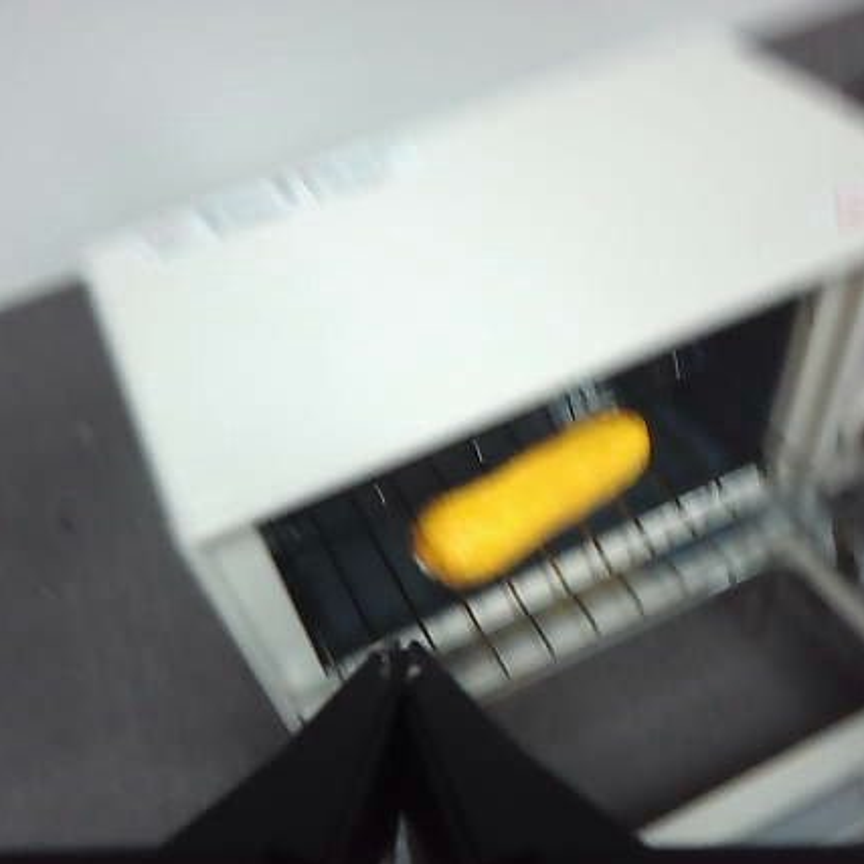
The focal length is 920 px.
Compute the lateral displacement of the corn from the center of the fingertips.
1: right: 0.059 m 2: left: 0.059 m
1: right: 0.059 m
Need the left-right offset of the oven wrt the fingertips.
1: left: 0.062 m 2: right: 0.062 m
2: right: 0.062 m
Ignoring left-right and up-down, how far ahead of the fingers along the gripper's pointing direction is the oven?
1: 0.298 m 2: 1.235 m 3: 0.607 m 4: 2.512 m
1: 0.298 m
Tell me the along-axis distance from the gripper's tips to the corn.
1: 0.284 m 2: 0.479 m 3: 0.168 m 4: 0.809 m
1: 0.284 m
